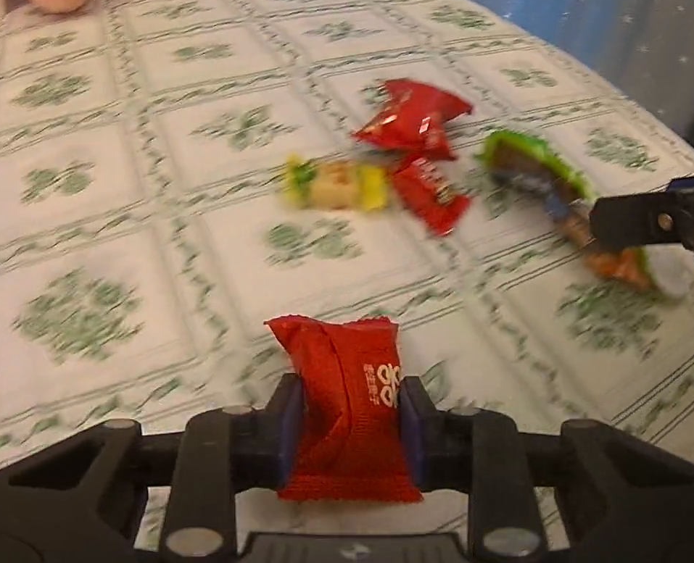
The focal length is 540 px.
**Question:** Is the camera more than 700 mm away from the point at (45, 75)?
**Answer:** nope

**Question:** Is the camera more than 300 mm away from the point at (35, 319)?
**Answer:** nope

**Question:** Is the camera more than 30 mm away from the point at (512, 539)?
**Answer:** yep

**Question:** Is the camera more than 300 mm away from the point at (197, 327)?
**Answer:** nope

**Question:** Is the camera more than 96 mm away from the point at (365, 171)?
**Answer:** yep

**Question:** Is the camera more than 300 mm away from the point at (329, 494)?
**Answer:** nope

